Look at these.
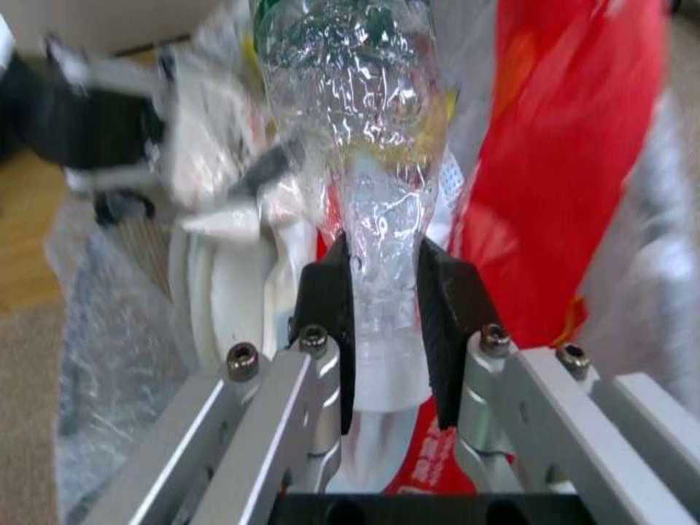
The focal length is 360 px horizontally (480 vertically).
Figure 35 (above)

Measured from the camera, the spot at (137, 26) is 32.7in away.
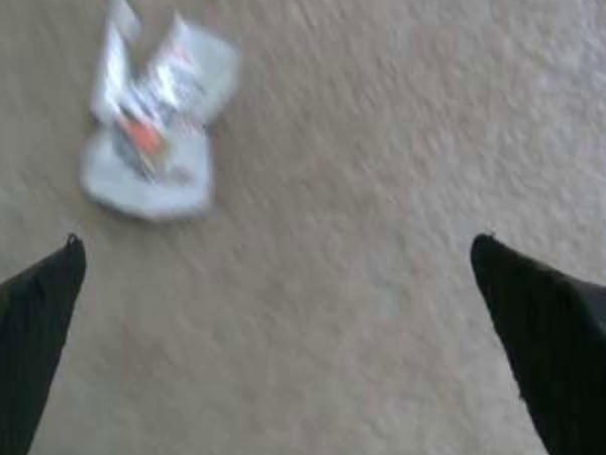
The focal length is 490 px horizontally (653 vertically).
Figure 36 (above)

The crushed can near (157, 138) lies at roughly 10.3in from the camera.
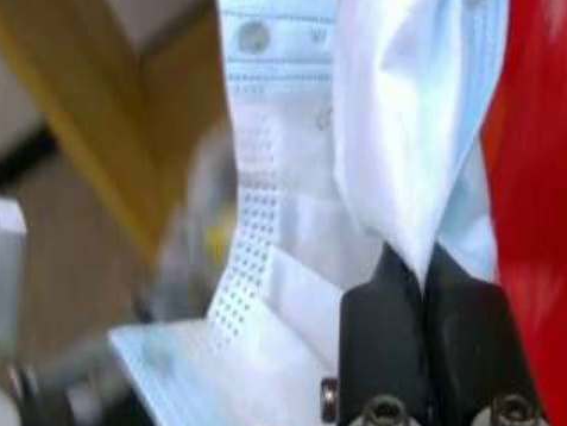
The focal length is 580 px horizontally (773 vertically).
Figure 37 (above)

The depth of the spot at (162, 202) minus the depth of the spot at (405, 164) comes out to 20.9in.
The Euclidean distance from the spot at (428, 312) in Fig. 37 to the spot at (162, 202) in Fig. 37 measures 22.5in.
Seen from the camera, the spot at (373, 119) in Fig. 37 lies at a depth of 5.4in.
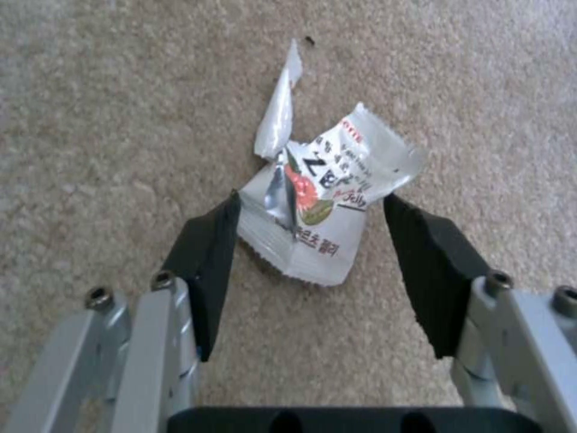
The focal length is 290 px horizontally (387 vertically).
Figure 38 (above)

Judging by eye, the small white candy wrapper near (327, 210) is 5.9in from the camera.
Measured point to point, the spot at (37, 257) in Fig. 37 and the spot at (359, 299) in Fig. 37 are 36.1in apart.
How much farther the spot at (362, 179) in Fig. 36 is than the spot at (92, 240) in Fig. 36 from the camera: 1.9in.
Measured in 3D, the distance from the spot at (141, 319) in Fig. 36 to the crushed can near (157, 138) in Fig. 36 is 2.9in.
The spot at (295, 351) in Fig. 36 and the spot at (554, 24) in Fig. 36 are 9.5in apart.
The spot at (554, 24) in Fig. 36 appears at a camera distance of 13.8in.
